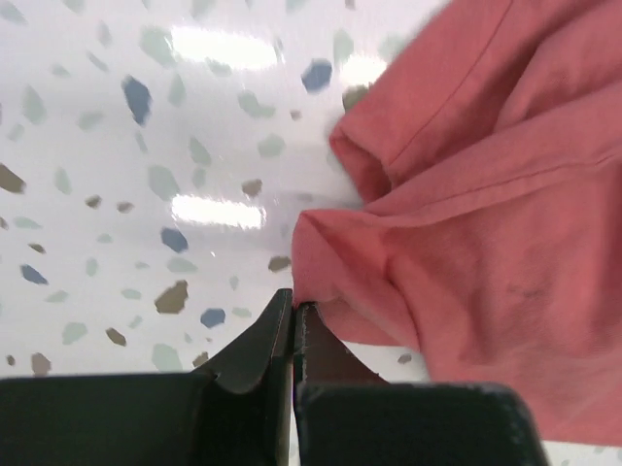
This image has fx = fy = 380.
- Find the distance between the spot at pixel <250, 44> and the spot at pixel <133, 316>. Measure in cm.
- roughly 16.5cm
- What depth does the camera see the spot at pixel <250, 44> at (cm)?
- roughly 17.8cm
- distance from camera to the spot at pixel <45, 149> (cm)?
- roughly 19.3cm
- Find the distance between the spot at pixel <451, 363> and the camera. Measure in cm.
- roughly 19.6cm
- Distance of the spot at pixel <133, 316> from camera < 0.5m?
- yes
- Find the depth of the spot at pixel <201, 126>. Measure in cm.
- roughly 18.9cm
